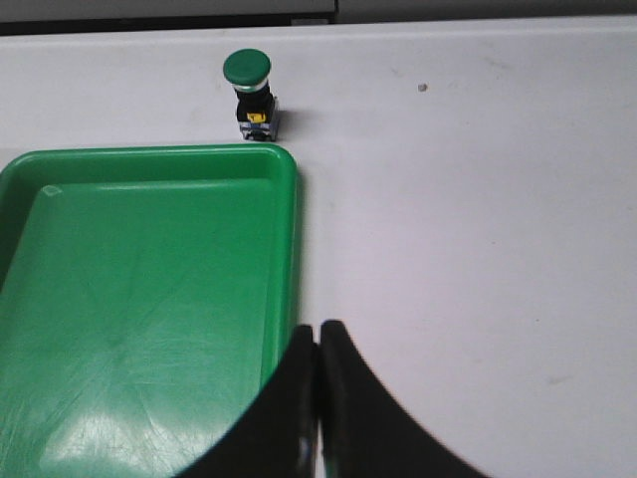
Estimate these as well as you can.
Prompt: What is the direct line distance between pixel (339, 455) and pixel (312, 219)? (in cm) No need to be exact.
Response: approx. 34 centimetres

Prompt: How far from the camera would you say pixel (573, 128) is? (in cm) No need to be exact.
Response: approx. 43 centimetres

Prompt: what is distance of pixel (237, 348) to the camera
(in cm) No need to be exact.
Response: approx. 36 centimetres

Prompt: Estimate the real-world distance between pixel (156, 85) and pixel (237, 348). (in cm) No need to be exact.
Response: approx. 29 centimetres

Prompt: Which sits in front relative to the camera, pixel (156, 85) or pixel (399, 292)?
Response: pixel (399, 292)

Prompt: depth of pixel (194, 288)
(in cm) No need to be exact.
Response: approx. 38 centimetres

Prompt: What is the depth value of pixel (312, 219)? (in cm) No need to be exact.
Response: approx. 41 centimetres

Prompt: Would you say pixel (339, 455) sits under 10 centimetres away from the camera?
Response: yep

